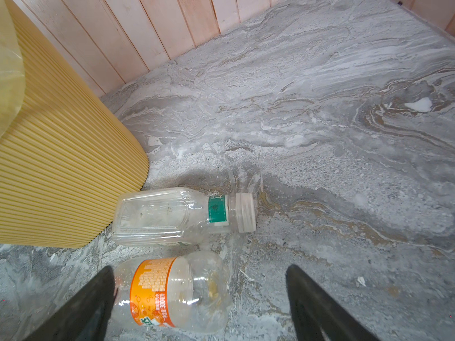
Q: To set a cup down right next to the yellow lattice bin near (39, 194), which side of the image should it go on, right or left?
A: left
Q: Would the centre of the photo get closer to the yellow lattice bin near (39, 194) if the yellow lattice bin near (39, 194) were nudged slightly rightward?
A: yes
